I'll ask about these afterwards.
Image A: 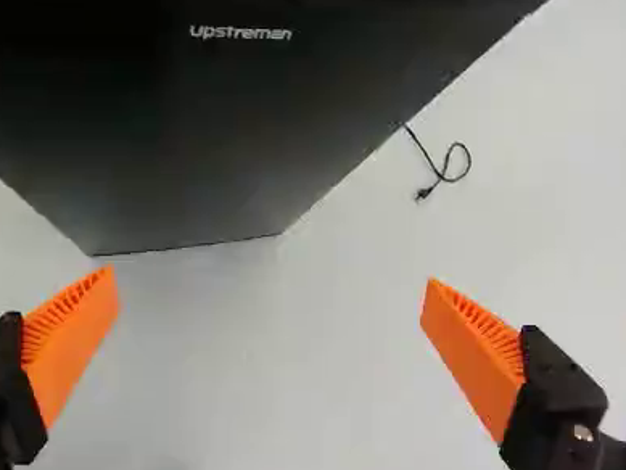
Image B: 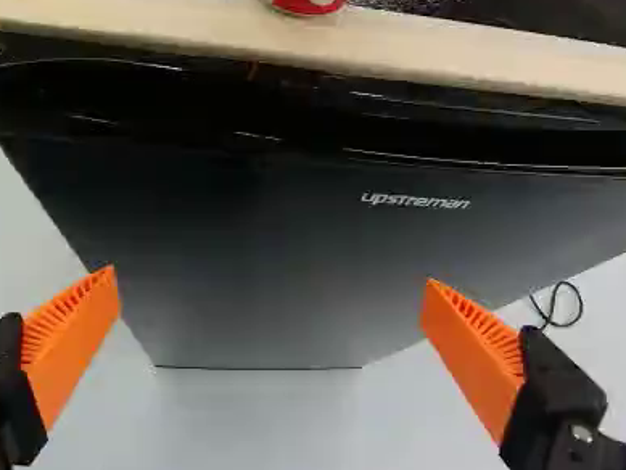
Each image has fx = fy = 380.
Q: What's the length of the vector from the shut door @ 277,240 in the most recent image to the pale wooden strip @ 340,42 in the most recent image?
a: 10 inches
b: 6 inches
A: b
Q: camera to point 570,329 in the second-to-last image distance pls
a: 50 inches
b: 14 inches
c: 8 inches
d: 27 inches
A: a
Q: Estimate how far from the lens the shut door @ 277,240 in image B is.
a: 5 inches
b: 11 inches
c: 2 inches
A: b
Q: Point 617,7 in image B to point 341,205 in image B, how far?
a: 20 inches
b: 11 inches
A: b
